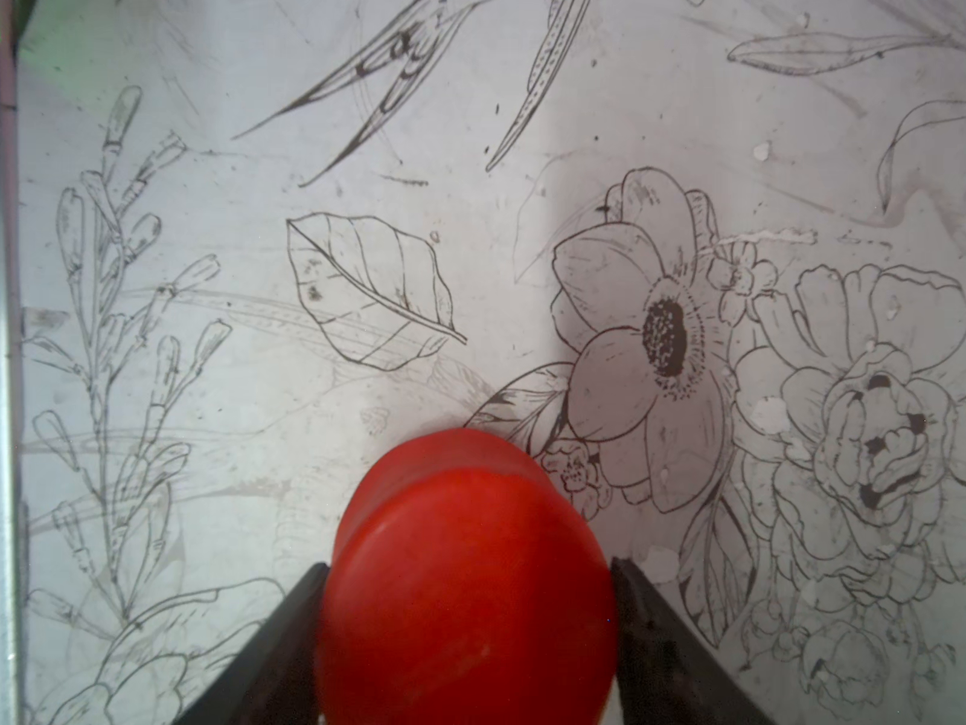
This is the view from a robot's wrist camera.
horizontal and vertical end effector correction for the red lid located at (465, 583) (inches; positive means left and up): [0.1, 0.6]
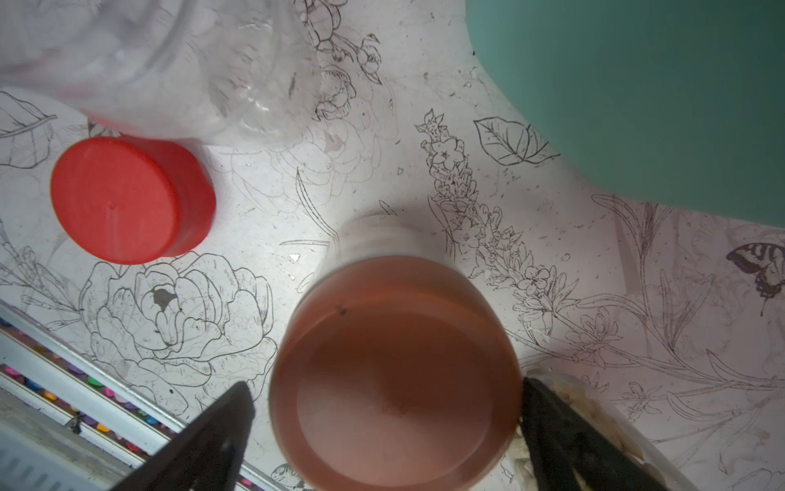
horizontal and vertical end effector correction for the brown-lidded jar (inches; count left and up as positive): [-0.1, 0.6]
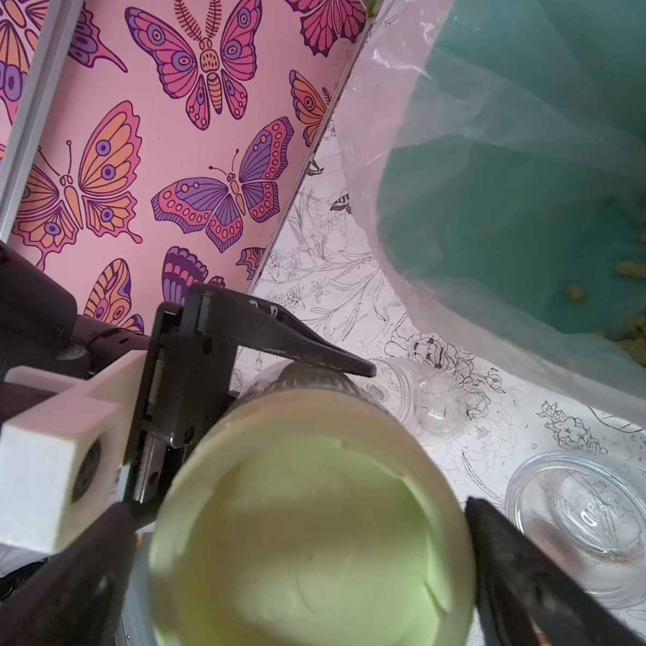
horizontal and vertical end effector correction for the plastic-lined teal bin located at (515, 167) (inches; use signs: + is left and up): [-4.9, 2.6]
